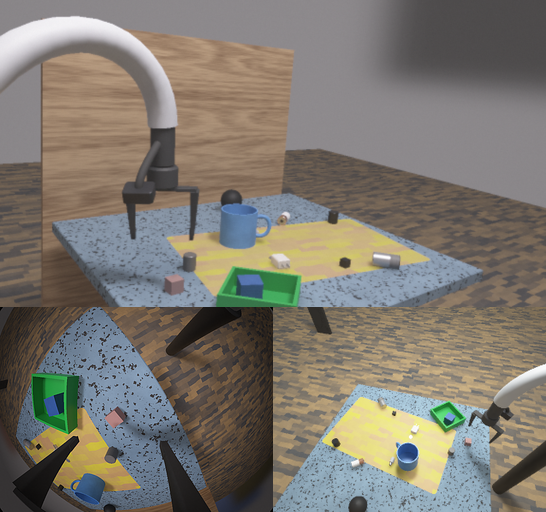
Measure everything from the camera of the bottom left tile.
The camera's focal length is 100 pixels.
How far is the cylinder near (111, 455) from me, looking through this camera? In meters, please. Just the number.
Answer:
0.22
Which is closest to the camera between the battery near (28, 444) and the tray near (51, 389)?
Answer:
tray
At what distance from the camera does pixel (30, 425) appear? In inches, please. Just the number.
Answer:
10
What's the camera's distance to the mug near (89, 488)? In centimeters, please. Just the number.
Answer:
24
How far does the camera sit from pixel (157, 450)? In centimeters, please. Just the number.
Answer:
24
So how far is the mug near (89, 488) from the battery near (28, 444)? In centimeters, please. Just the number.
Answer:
35
